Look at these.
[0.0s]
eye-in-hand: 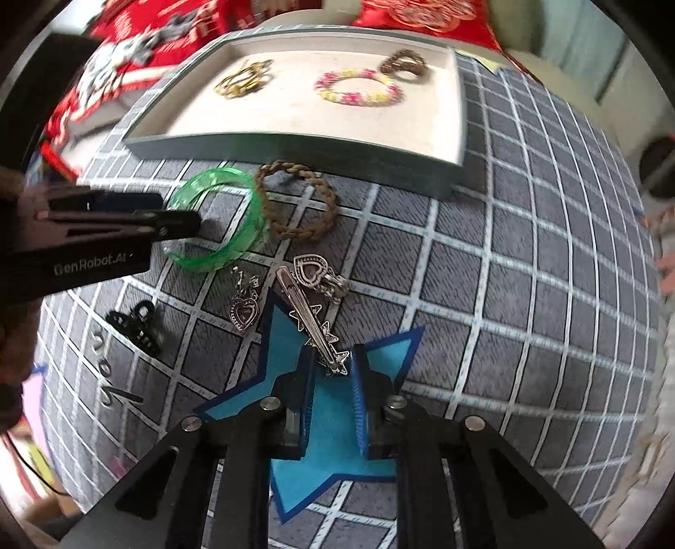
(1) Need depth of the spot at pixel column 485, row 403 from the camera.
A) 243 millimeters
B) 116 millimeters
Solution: B
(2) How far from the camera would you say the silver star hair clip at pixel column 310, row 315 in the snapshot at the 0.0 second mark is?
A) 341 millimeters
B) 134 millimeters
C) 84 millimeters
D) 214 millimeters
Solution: B
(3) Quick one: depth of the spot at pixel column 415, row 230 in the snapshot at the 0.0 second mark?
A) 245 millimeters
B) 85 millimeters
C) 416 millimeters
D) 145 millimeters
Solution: D
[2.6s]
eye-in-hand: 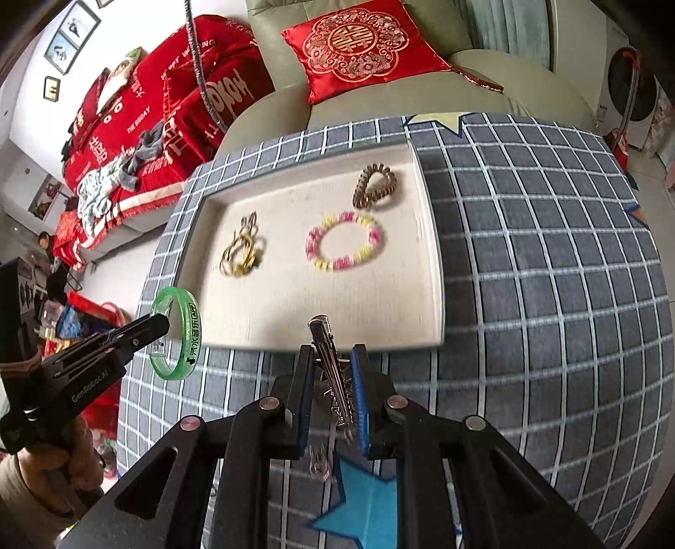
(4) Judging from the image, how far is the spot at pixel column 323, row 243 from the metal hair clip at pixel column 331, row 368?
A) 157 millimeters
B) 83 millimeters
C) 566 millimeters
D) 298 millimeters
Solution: A
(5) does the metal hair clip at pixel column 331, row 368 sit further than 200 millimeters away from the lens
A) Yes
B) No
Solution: B
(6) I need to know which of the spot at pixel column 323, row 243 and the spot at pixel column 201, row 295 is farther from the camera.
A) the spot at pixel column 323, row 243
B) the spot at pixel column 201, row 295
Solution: B
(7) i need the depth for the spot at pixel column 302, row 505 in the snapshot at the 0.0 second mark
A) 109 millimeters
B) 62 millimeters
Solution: A
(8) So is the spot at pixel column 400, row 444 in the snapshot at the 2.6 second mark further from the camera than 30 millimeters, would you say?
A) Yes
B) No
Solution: A
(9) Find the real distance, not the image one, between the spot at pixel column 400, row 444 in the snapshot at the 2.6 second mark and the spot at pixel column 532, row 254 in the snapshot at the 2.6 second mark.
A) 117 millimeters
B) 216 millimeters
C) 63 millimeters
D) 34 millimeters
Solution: B
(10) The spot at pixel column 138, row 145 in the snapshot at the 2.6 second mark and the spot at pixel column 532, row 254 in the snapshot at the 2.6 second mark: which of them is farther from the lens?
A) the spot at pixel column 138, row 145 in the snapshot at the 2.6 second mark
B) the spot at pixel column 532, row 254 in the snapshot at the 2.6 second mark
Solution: A
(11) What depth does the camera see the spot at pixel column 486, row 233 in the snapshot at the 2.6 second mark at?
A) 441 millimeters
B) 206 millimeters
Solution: B
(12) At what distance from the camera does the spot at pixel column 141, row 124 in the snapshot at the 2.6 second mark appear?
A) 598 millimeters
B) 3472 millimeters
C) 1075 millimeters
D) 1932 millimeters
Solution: C
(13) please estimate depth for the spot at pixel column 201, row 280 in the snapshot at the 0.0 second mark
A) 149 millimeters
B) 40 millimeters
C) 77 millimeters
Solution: A
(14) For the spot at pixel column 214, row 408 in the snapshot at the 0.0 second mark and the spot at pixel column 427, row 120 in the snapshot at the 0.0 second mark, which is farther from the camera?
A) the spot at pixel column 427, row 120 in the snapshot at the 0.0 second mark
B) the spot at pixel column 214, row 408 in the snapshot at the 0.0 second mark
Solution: A
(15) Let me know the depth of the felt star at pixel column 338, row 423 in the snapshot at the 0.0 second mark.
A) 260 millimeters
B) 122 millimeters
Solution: B
